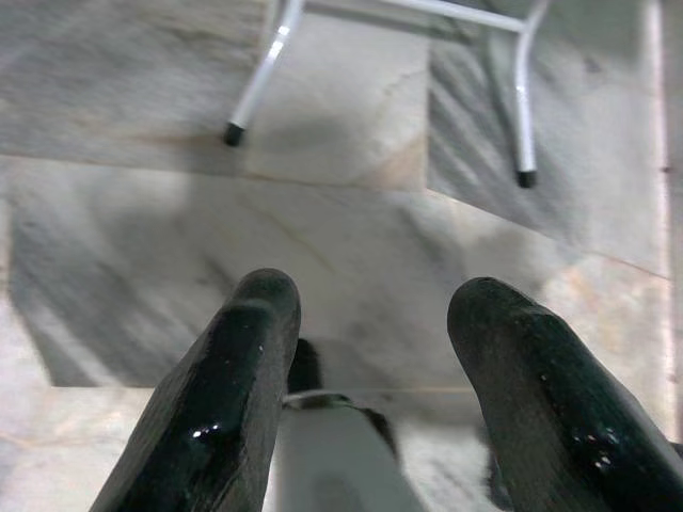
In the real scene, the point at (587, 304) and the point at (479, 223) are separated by 0.248 m, point to point.
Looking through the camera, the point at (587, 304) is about 0.767 m away.
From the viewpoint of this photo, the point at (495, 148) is 0.771 m away.
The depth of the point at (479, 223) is 0.740 m.
